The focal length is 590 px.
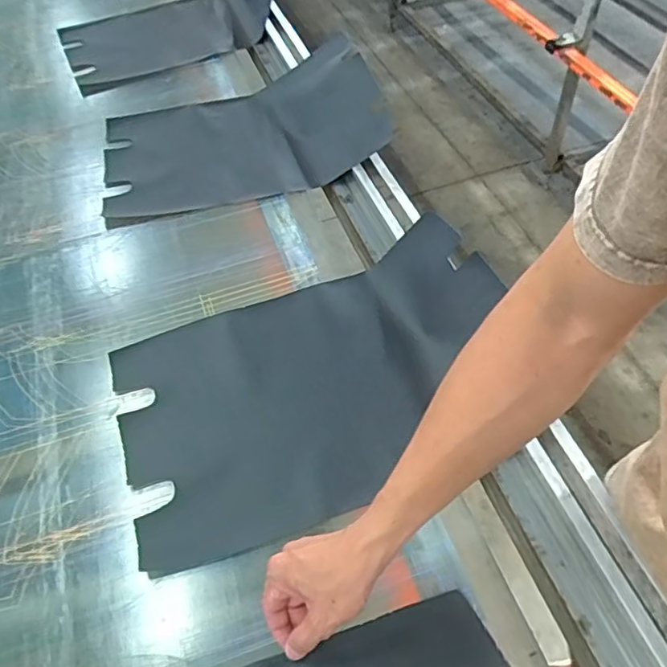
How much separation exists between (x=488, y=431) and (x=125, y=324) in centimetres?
53.9

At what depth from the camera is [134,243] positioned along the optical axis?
89.4cm

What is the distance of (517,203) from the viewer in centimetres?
208.0

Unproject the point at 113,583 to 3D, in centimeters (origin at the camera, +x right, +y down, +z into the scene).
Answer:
(-21.5, 24.5, 57.6)

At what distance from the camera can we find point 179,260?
851 mm

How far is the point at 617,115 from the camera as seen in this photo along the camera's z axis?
2261 millimetres

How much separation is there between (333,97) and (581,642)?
2.835 ft

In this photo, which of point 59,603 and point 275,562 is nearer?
point 275,562

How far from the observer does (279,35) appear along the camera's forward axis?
126.6 cm

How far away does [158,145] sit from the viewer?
1.059m

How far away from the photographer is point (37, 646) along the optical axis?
547mm

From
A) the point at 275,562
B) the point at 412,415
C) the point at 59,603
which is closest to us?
the point at 275,562

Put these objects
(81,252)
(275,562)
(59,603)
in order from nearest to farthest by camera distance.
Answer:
(275,562) < (59,603) < (81,252)

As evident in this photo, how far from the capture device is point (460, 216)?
80.37 inches

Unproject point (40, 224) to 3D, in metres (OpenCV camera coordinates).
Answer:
(-0.469, -0.174, 0.941)

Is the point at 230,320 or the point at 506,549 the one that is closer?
the point at 230,320

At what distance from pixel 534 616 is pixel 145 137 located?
1.207m

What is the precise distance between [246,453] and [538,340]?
1.271 feet

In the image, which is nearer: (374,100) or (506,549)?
(374,100)

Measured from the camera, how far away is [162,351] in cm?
75.5

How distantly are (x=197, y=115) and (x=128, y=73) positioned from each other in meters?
0.248

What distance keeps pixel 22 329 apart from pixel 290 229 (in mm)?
397

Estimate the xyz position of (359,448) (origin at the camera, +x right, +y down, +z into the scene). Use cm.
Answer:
(2.9, 12.9, 66.0)
